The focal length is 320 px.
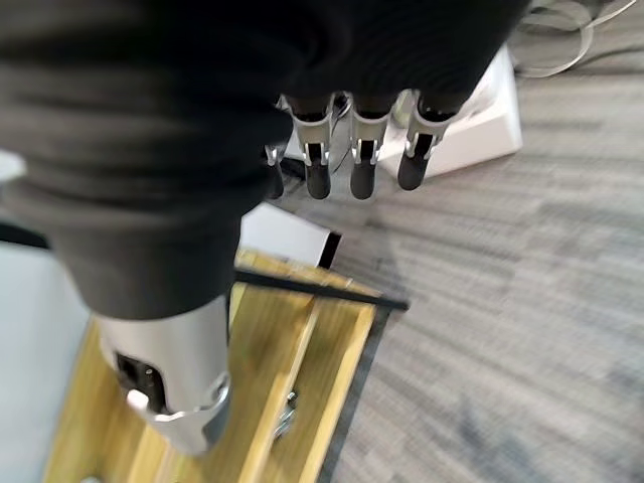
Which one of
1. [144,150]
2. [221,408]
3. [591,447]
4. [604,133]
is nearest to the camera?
[144,150]

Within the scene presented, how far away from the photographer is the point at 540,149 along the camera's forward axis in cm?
58.3

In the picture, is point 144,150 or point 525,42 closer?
point 144,150

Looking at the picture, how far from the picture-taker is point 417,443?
2.040ft

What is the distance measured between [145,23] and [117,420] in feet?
2.127

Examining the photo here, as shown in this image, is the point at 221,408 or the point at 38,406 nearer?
the point at 221,408

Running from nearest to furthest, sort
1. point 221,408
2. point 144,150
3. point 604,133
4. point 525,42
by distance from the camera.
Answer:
point 144,150
point 221,408
point 604,133
point 525,42

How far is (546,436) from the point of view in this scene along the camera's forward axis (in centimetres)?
49.6

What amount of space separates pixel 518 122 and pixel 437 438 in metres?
0.618

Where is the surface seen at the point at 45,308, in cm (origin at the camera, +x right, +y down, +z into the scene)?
(-37.3, 7.2, 44.4)

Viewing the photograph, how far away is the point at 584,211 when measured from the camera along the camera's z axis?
0.525 meters

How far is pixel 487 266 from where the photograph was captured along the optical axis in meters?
0.607

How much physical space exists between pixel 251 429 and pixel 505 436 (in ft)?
1.416

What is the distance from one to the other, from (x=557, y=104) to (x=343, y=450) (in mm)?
830

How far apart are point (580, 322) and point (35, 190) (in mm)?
664

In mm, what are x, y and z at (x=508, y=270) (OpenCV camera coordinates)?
(369, 24, 583)

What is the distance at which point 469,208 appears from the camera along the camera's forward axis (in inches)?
25.65

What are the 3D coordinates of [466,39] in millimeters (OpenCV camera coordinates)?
(30, -41, 59)

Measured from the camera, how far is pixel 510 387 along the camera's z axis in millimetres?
543

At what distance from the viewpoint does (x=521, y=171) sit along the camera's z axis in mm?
599

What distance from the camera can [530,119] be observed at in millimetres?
605

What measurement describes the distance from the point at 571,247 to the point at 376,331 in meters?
0.395

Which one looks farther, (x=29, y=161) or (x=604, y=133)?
(x=604, y=133)
